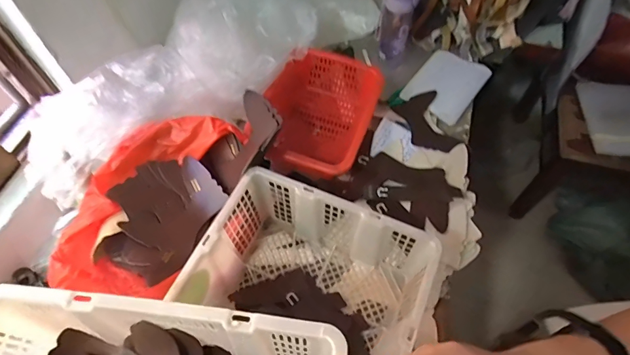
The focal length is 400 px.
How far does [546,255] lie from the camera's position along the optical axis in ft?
4.934

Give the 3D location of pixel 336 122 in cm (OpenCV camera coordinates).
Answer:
(5.4, -13.6, 98.8)

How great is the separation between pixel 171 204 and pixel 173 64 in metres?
0.260

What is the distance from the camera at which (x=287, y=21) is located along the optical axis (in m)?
0.945

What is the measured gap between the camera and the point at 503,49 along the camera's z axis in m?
1.092

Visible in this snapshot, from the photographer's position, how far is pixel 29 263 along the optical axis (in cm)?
79.2

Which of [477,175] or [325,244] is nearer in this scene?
[325,244]

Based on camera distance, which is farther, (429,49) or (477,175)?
(477,175)

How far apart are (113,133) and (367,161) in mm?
497

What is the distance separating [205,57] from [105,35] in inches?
9.32

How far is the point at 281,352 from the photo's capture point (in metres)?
0.483

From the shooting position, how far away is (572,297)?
4.950 feet

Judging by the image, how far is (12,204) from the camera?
29.30 inches

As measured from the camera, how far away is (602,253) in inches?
55.13

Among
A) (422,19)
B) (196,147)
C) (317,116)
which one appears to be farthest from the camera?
(422,19)

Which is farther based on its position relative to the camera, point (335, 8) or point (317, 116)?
point (335, 8)

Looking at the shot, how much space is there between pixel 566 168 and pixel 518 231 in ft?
1.220

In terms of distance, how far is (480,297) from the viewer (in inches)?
65.67

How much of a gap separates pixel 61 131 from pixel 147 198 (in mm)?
187

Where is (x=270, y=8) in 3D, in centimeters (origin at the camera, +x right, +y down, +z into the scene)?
(-10.5, -40.2, 95.5)

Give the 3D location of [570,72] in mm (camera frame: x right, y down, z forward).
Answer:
(783, -322, 1228)

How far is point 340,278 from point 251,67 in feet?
1.558

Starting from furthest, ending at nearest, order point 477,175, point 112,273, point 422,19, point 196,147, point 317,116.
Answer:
1. point 477,175
2. point 422,19
3. point 317,116
4. point 196,147
5. point 112,273
